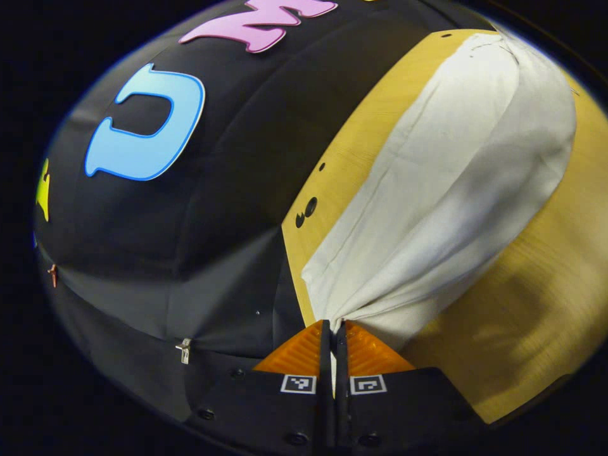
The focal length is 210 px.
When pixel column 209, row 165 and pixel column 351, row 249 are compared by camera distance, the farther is pixel column 209, row 165.
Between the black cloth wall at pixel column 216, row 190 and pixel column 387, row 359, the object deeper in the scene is the black cloth wall at pixel column 216, row 190.
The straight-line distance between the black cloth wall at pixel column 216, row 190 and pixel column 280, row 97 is 289 mm.
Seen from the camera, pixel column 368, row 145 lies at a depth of 355 mm.
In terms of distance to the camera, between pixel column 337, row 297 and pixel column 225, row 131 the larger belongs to pixel column 225, row 131.
